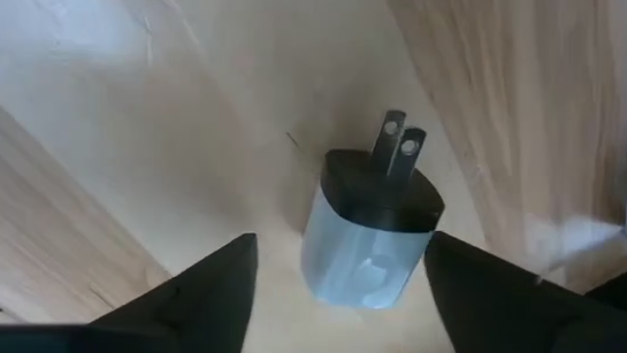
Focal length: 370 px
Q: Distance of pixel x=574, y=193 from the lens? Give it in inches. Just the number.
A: 6.1
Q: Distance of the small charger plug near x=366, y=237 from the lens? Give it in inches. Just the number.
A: 3.6
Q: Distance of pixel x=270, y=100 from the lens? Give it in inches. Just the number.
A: 3.9
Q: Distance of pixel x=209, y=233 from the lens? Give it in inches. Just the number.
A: 4.5
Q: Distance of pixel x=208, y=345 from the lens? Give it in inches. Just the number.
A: 2.7
